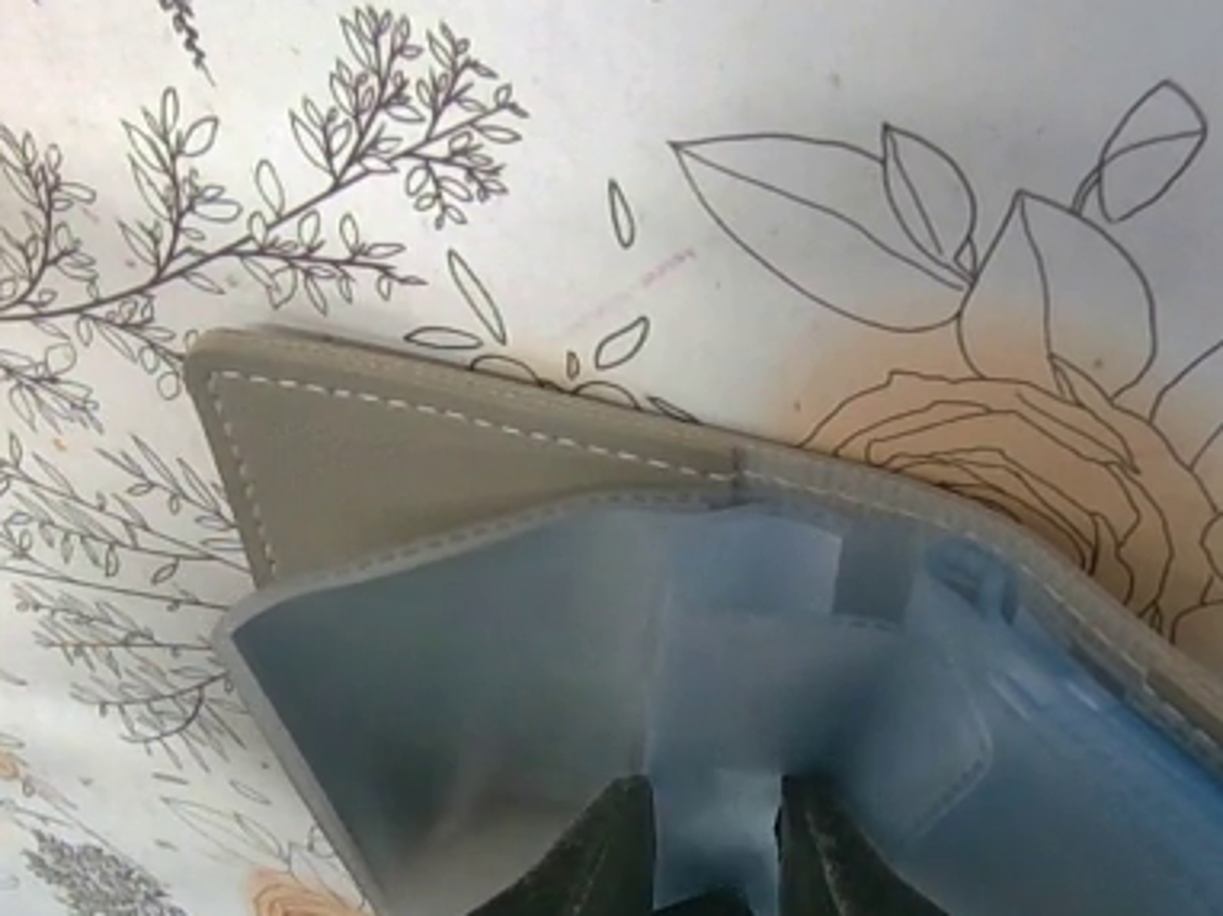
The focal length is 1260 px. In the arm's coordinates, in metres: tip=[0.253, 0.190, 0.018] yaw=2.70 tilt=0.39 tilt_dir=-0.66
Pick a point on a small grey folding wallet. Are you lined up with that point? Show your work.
Small grey folding wallet: at (536, 597)
Spot straight below the gripper: (720, 793)
Gap right in the image ~ -0.022 m
Gap up in the image ~ 0.024 m
Image right, in the arm's axes = (cos(yaw), sin(yaw)) = (cos(2.70), sin(2.70)) = (-0.904, 0.427)
Image up, in the arm's axes = (-sin(yaw), cos(yaw)) = (-0.427, -0.904)
Move = gap right * image right + gap up * image up = -0.022 * (-0.904, 0.427) + 0.024 * (-0.427, -0.904) = (0.010, -0.031) m
Goal = tip + move = (0.253, 0.190) + (0.010, -0.031) = (0.263, 0.159) m
Distance to move = sqrt(0.010**2 + (-0.031)**2) = 0.033 m
Lined up (within 0.02 m)? 0.033 >= 0.02, so no
